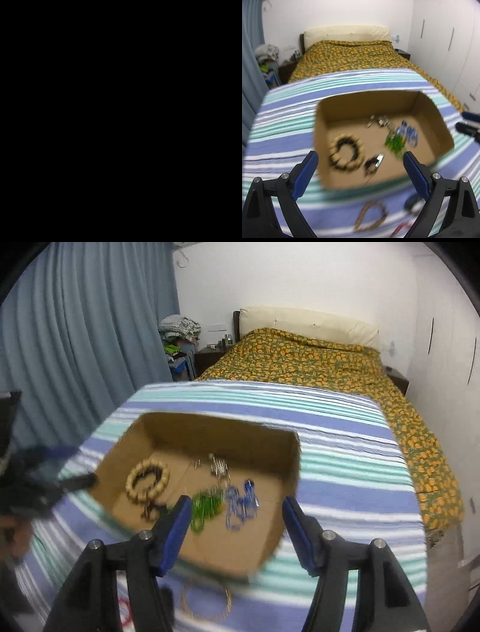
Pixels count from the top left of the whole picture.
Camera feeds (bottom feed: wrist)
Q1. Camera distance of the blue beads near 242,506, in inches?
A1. About 10.9 inches.

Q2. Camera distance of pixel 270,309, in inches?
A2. About 64.2 inches.

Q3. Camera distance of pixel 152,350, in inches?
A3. About 58.3 inches.

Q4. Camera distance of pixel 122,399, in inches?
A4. About 54.3 inches.

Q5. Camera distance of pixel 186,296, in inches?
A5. About 67.8 inches.

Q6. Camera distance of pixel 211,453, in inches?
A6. About 13.7 inches.

